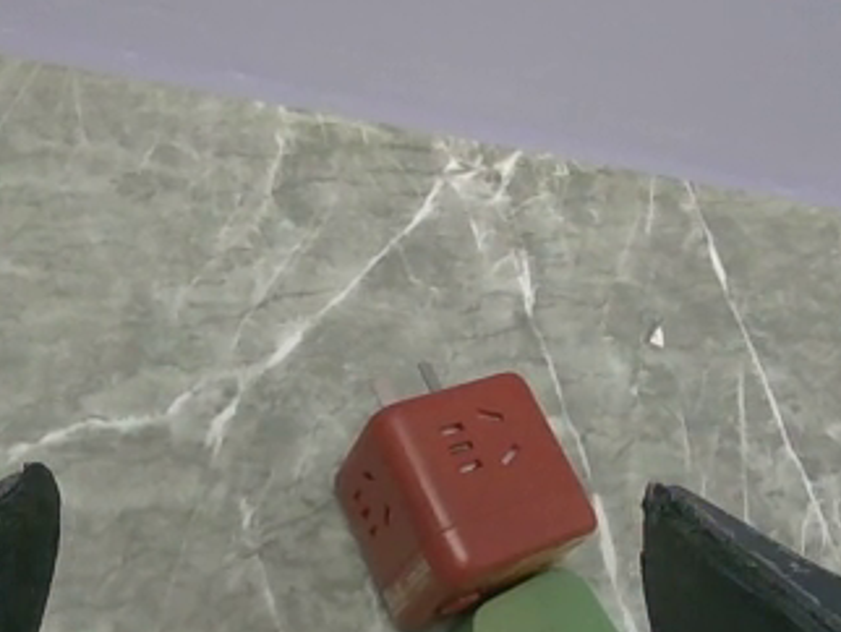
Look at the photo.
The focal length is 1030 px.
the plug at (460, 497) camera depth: 0.296m
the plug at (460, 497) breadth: 0.071m
